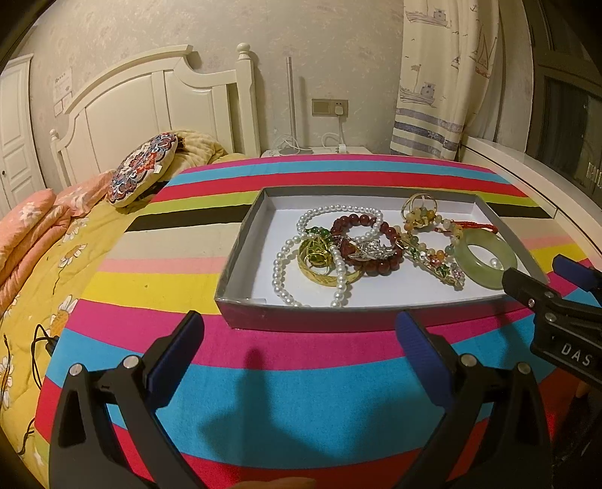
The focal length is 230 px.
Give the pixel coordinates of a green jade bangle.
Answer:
(466,260)

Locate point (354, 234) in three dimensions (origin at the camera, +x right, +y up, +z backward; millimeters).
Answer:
(56, 13, -234)

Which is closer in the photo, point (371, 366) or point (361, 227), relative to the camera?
point (371, 366)

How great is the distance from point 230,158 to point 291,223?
0.834 m

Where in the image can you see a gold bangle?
[319, 277]

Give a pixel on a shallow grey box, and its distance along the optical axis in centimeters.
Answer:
[240, 241], 19.2 centimeters

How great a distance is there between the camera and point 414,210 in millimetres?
219

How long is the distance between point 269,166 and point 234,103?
744mm

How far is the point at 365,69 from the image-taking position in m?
0.829

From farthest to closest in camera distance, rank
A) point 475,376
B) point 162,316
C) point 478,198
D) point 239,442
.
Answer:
1. point 478,198
2. point 162,316
3. point 239,442
4. point 475,376

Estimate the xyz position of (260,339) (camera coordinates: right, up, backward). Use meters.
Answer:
(-0.027, -0.064, -0.150)

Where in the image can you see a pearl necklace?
(280, 263)

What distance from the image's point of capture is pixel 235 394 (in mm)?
118

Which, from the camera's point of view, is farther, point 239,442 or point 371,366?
point 371,366

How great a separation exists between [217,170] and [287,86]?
75.9 centimetres

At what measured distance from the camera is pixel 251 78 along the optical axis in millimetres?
809

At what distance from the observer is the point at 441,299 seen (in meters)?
0.162

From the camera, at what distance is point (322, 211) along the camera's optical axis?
269mm

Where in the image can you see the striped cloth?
(301, 395)

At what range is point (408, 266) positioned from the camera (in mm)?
195

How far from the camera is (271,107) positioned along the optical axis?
0.956 m

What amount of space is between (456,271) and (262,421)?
0.617 feet

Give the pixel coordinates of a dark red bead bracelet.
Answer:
[379, 265]
